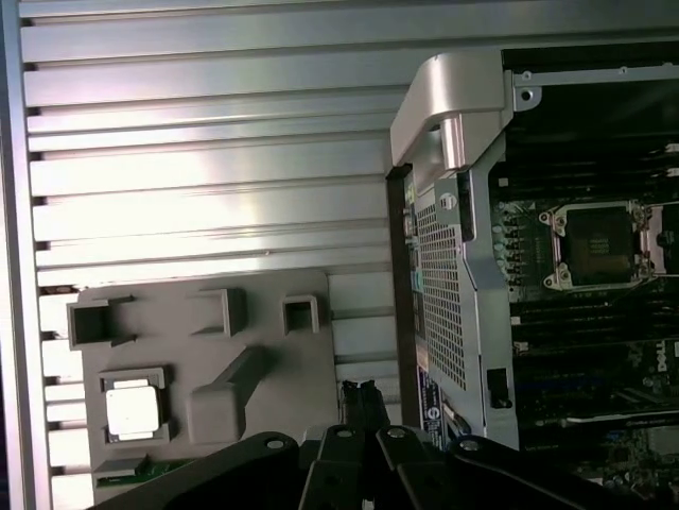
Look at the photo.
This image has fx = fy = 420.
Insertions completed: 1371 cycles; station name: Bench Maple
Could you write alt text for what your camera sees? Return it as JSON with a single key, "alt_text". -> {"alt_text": "A robot gripper above a ribbed metal surface, with a grey fixture holding a square chip on the left and an open computer case on the right."}
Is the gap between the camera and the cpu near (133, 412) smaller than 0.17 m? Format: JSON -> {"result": false}
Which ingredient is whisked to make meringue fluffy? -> Egg whites
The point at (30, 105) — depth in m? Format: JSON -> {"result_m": 0.370}
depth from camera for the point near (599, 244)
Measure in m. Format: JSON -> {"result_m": 0.359}
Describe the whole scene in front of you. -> I'm looking down at a ribbed metal surface, with my black gripper at the bottom of the view. On the left is a grey fixture with several raised holders, one of them holding a bright square chip. On the right is an open computer case with its circuit board and socket exposed.
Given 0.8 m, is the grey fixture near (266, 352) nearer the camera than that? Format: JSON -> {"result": true}
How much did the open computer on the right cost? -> I can't tell from the photo.
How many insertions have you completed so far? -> 1371 cycles
